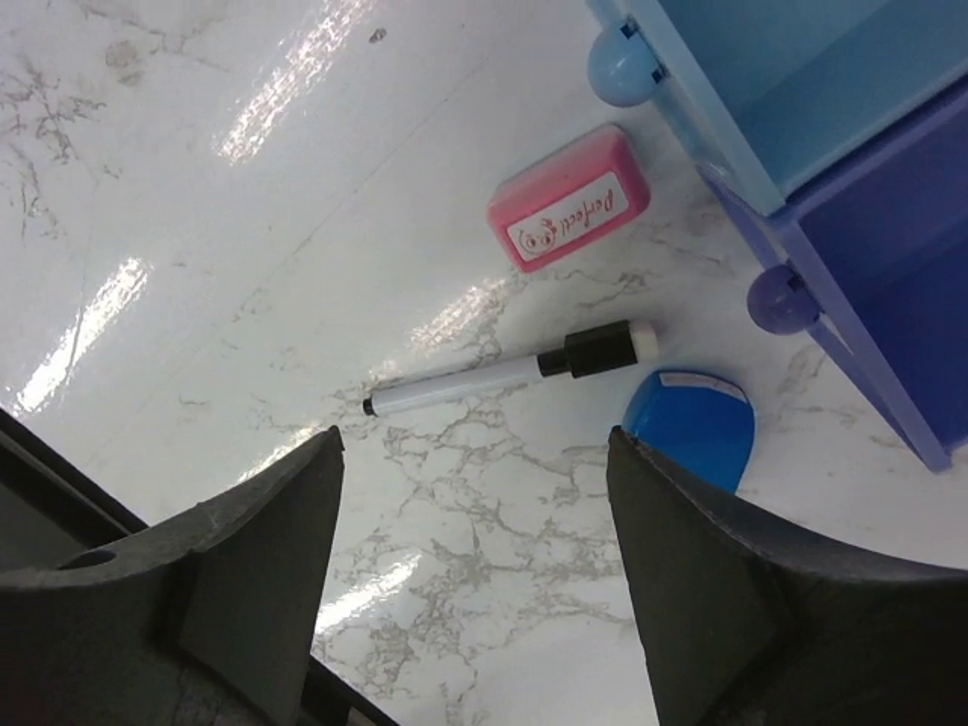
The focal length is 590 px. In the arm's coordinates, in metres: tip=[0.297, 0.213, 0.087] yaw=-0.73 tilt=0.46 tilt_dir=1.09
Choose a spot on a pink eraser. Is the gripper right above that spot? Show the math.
Pink eraser: at (570, 198)
Where the gripper would land: (500, 337)
Offset right in the image ≈ 0.022 m
Offset up in the image ≈ 0.058 m
Image right, in the arm's axes = (cos(yaw), sin(yaw)) = (cos(-0.73), sin(-0.73)) = (0.745, -0.667)
Image up, in the arm's axes = (-sin(yaw), cos(yaw)) = (0.667, 0.745)
Move = offset right × image right + offset up × image up = 0.022 × (0.745, -0.667) + 0.058 × (0.667, 0.745) = (0.055, 0.029) m
New position = tip + move = (0.297, 0.213) + (0.055, 0.029) = (0.352, 0.242) m
Distance to move = √(0.055² + 0.029²) = 0.062 m
Lined up (within 0.02 m)? 0.062 ≥ 0.02, so no
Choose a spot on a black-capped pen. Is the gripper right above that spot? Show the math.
Black-capped pen: at (515, 371)
Where the gripper would land: (500, 337)
Offset right in the image ≈ 0.007 m
Offset up in the image ≈ -0.010 m
Image right, in the arm's axes = (cos(yaw), sin(yaw)) = (cos(-0.73), sin(-0.73)) = (0.745, -0.667)
Image up, in the arm's axes = (-sin(yaw), cos(yaw)) = (0.667, 0.745)
Move = offset right × image right + offset up × image up = 0.007 × (0.745, -0.667) + (-0.010) × (0.667, 0.745) = (-0.001, -0.012) m
New position = tip + move = (0.297, 0.213) + (-0.001, -0.012) = (0.296, 0.201) m
Distance to move = √((-0.001)² + (-0.012)²) = 0.012 m
Lined up (within 0.02 m)? 0.012 < 0.02, so yes
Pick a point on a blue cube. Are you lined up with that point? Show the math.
Blue cube: at (691, 425)
Where the gripper would land: (500, 337)
Offset right in the image ≈ 0.068 m
Offset up in the image ≈ -0.021 m
Image right, in the arm's axes = (cos(yaw), sin(yaw)) = (cos(-0.73), sin(-0.73)) = (0.745, -0.667)
Image up, in the arm's axes = (-sin(yaw), cos(yaw)) = (0.667, 0.745)
Move = offset right × image right + offset up × image up = 0.068 × (0.745, -0.667) + (-0.021) × (0.667, 0.745) = (0.037, -0.061) m
New position = tip + move = (0.297, 0.213) + (0.037, -0.061) = (0.334, 0.152) m
Distance to move = √(0.037² + (-0.061)²) = 0.071 m
Lined up (within 0.02 m)? 0.071 ≥ 0.02, so no
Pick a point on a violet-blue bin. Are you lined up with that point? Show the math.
Violet-blue bin: at (893, 273)
Where the gripper would land: (500, 337)
Offset right in the image ≈ 0.124 m
Offset up in the image ≈ 0.031 m
Image right, in the arm's axes = (cos(yaw), sin(yaw)) = (cos(-0.73), sin(-0.73)) = (0.745, -0.667)
Image up, in the arm's axes = (-sin(yaw), cos(yaw)) = (0.667, 0.745)
Move = offset right × image right + offset up × image up = 0.124 × (0.745, -0.667) + 0.031 × (0.667, 0.745) = (0.113, -0.060) m
New position = tip + move = (0.297, 0.213) + (0.113, -0.060) = (0.410, 0.153) m
Distance to move = √(0.113² + (-0.060)²) = 0.128 m
Lined up (within 0.02 m)? 0.128 ≥ 0.02, so no
